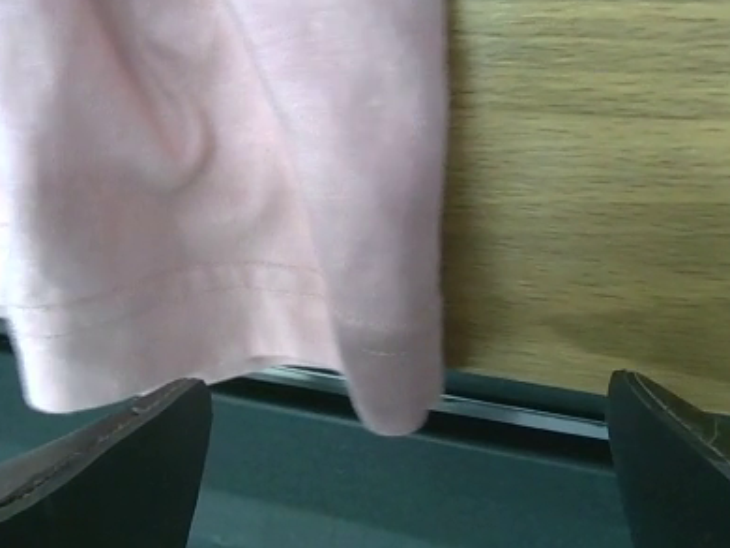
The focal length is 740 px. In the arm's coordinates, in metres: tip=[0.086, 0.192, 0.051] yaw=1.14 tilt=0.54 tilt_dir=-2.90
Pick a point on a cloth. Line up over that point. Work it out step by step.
Cloth: pixel (139, 77)
Where the gripper would land: (444, 341)
Gap right in the picture ≈ -0.071 m
Gap up in the picture ≈ 0.056 m
Picture right, in the arm's axes = (cos(yaw), sin(yaw)) = (cos(1.14), sin(1.14)) = (0.418, 0.909)
Picture up, in the arm's axes = (-sin(yaw), cos(yaw)) = (-0.909, 0.418)
Move = gap right × picture right + gap up × picture up = -0.071 × (0.418, 0.909) + 0.056 × (-0.909, 0.418) = (-0.081, -0.041) m
Target = tip + move = (0.086, 0.192) + (-0.081, -0.041) = (0.005, 0.151) m
Length of the move = √((-0.081)² + (-0.041)²) = 0.091 m
Lined up before moving (within 0.02 m)? 0.091 ≥ 0.02, so no
